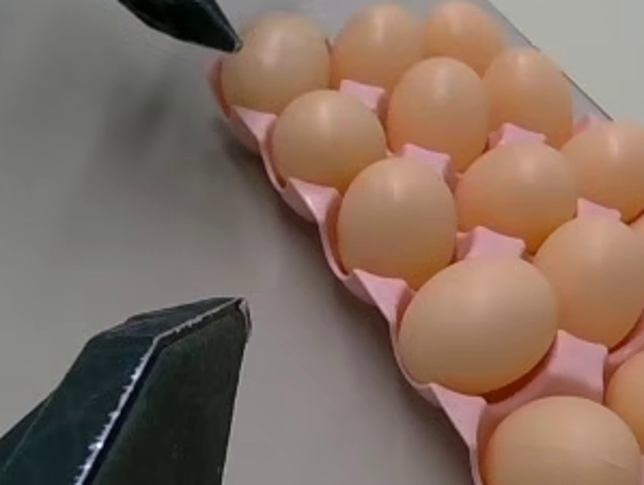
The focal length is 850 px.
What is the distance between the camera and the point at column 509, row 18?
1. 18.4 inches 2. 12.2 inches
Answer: 1
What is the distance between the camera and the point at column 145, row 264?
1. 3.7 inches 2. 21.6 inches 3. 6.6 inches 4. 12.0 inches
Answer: 4
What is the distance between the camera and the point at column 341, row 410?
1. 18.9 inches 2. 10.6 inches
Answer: 2
